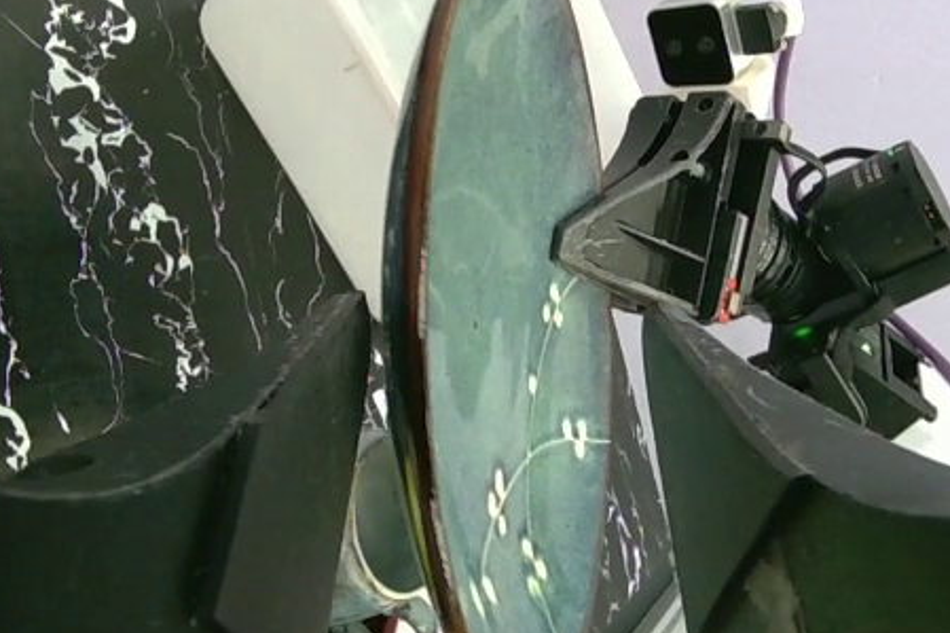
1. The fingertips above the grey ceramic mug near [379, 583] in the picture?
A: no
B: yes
B
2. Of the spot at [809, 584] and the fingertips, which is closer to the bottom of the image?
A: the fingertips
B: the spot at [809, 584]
B
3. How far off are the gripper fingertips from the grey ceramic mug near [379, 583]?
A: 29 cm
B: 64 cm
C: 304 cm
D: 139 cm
A
